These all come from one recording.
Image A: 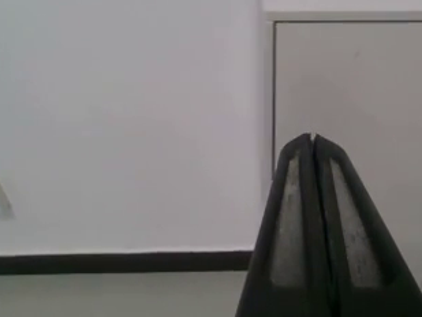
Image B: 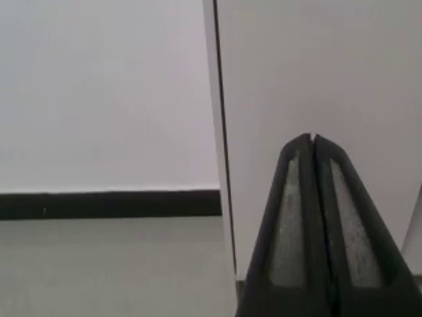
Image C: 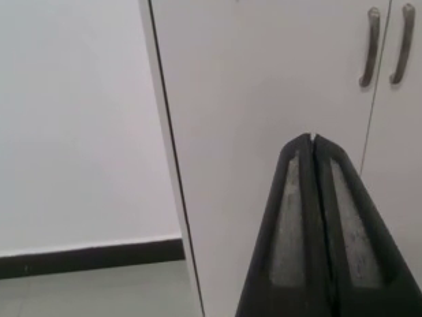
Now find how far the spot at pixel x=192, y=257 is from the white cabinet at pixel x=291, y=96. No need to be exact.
27 centimetres

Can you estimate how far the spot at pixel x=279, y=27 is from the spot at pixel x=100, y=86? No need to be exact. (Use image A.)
44 centimetres

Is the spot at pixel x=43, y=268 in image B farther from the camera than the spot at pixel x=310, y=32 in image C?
Yes

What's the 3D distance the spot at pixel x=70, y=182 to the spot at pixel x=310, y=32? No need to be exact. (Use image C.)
59 centimetres

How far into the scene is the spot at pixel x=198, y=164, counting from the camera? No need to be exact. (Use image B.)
82 centimetres

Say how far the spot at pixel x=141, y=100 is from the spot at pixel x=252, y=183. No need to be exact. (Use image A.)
25 centimetres

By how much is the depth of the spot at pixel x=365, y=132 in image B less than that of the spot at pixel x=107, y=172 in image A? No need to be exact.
43 centimetres

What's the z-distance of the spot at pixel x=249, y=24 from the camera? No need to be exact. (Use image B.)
38 centimetres

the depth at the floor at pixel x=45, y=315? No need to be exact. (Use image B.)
77 centimetres

